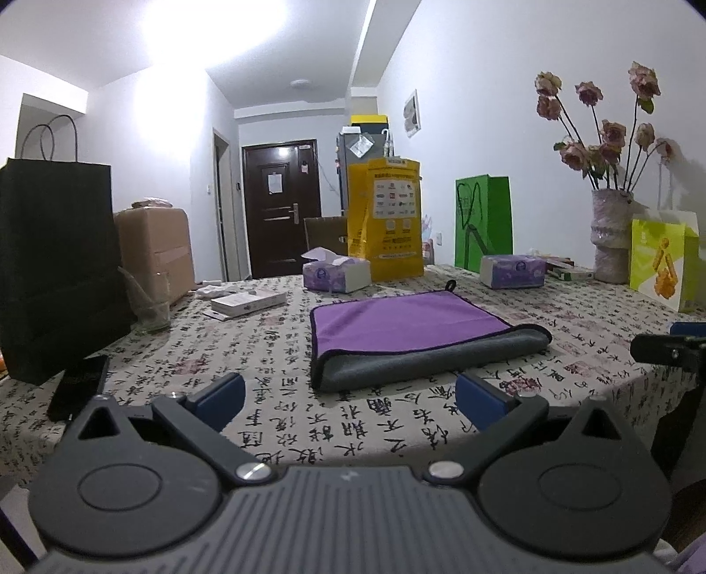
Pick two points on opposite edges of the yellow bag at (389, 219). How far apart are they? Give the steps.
True span ≈ 19.3 cm
Edges: (348, 221), (420, 218)
Span in pixels = sqrt((420 - 348)^2 + (221 - 218)^2) = 72 px
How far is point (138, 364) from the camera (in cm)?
39.3
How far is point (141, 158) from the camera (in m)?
2.55
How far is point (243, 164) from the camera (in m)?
4.76
